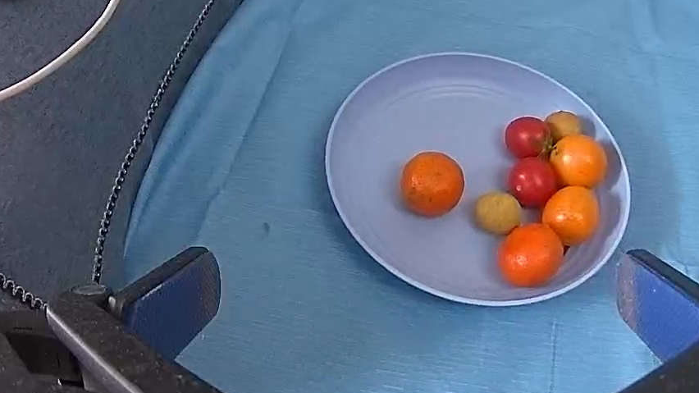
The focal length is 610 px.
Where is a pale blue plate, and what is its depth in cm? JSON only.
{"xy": [454, 104], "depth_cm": 42.4}
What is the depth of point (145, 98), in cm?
34.6
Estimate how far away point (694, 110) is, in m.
0.46
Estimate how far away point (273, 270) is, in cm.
33.3
